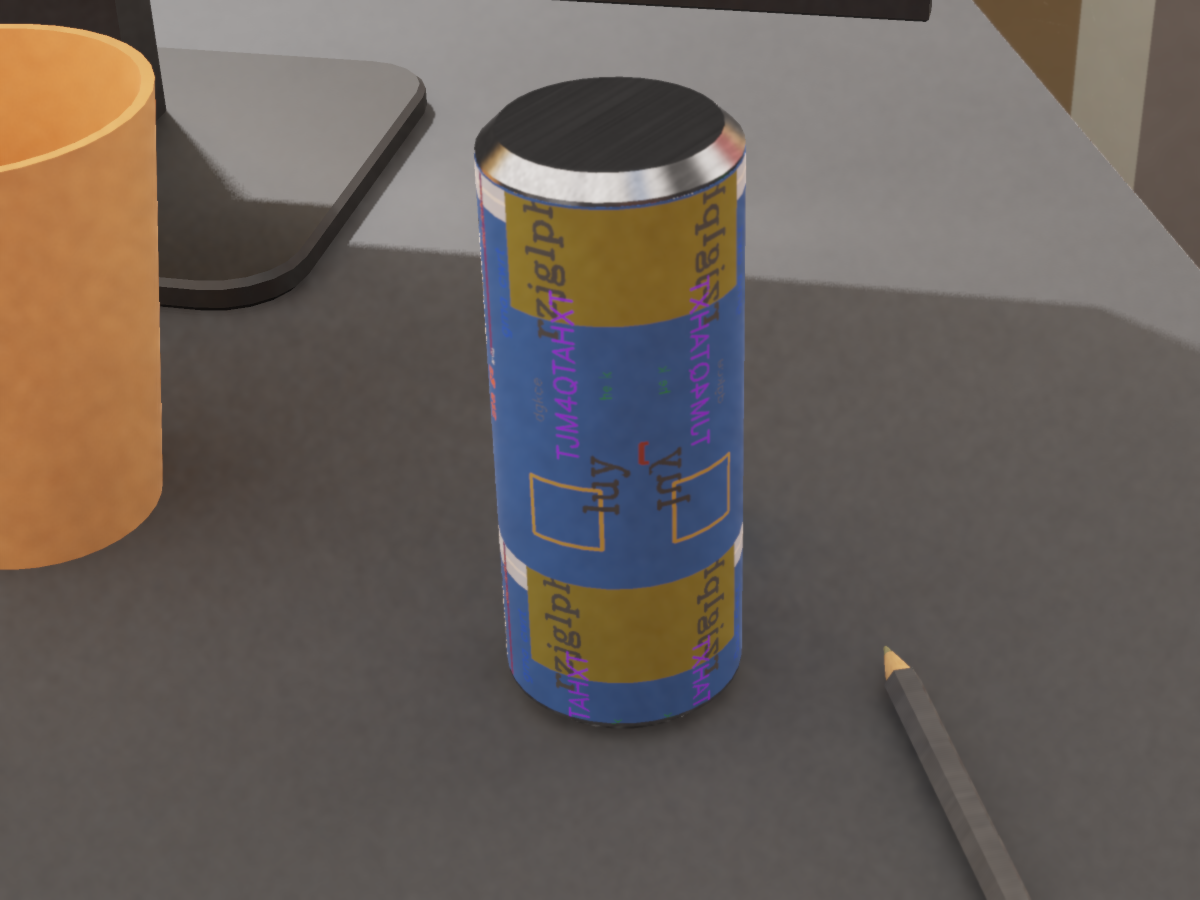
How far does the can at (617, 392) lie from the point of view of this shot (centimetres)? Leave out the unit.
42
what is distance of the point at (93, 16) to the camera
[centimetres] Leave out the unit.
69
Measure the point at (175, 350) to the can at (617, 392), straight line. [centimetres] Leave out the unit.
23
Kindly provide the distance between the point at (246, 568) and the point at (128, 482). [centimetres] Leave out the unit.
4
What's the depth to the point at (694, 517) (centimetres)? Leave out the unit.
44
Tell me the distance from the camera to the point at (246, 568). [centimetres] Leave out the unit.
53
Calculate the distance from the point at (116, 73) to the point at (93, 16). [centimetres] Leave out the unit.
18
